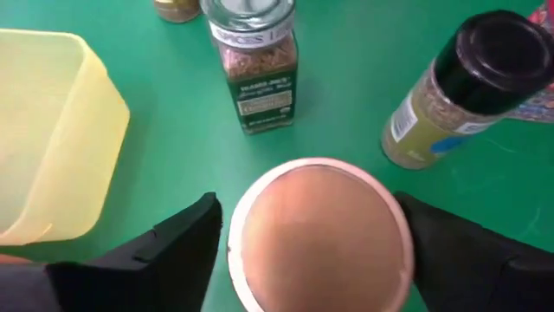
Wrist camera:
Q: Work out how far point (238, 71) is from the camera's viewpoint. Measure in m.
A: about 0.146 m
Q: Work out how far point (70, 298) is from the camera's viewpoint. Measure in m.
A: about 0.039 m
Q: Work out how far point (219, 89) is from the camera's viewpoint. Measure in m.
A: about 0.235 m
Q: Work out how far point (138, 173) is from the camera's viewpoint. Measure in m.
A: about 0.210 m
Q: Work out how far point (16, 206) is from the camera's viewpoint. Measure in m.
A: about 0.196 m
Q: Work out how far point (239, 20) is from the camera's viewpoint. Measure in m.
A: about 0.122 m
